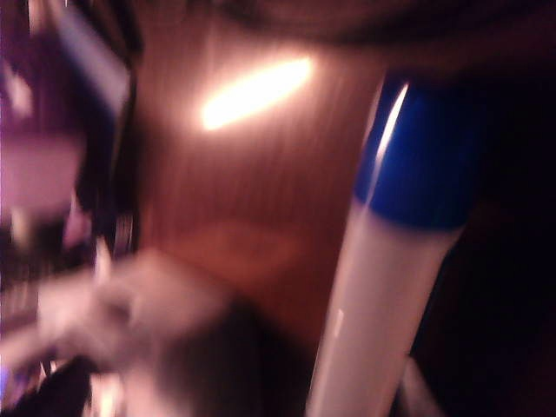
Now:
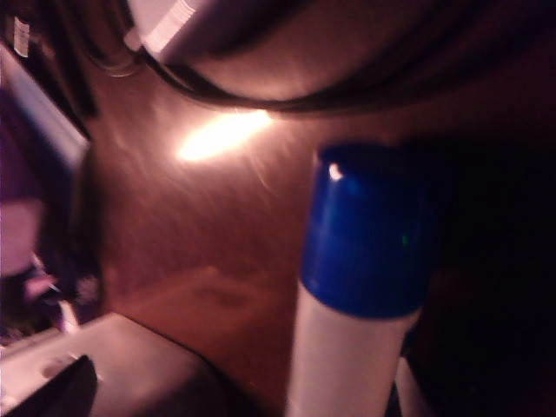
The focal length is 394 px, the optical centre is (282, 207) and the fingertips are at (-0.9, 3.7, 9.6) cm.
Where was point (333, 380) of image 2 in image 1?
[377, 290]
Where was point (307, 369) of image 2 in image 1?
[354, 282]
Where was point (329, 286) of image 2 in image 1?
[388, 198]
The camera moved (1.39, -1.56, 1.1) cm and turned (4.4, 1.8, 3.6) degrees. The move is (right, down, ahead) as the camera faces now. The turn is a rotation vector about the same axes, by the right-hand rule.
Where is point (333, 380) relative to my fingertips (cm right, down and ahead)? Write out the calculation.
Match in image 1: (377, 290)
Lens distortion: small
Without the rotation = (377, 290) rotated by (-4.4, -1.8, -3.6) degrees = (372, 316)
Disparity in y = 316 - 380 = -64 px
Pixels from centre = 316 - 207 = 109 px
Depth = (focal length * move down - pixels from centre * move ahead) / disparity = (394 * (-1.56) - 109 * 1.1) / (-64) = (-614.64 - 119.9) / (-64) = -734.54 / (-64) = 11.5 cm
Right of the camera = (x - centre x) * depth / focal length = (333 - 282) * 11.5 / 394 = 1.5 cm
Down from the camera = (y - centre y) * depth / focal length = (380 - 207) * 11.5 / 394 = 5.0 cm
Offset = (right, down, depth) - fingertips = (1.5, 5.0, 11.5) - (-0.9, 3.7, 9.6) = (2.4, 1.3, 1.9) cm
Between the fingers? no
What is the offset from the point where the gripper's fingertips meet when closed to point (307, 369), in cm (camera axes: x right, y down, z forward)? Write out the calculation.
Match in image 1: (354, 282)
Lens distortion: small
Without the rotation = (354, 282) rotated by (-4.4, -1.8, -3.6) degrees = (348, 309)
Disparity in y = 309 - 369 = -60 px
Pixels from centre = 309 - 207 = 102 px
Depth = (focal length * move down - pixels from centre * move ahead) / disparity = (394 * (-1.56) - 102 * 1.1) / (-60) = (-614.64 - 112.2) / (-60) = -726.84 / (-60) = 12.1 cm
Right of the camera = (x - centre x) * depth / focal length = (307 - 282) * 12.1 / 394 = 0.8 cm
Down from the camera = (y - centre y) * depth / focal length = (369 - 207) * 12.1 / 394 = 5.0 cm
Offset = (right, down, depth) - fingertips = (0.8, 5.0, 12.1) - (-0.9, 3.7, 9.6) = (1.7, 1.3, 2.5) cm
Between the fingers? no
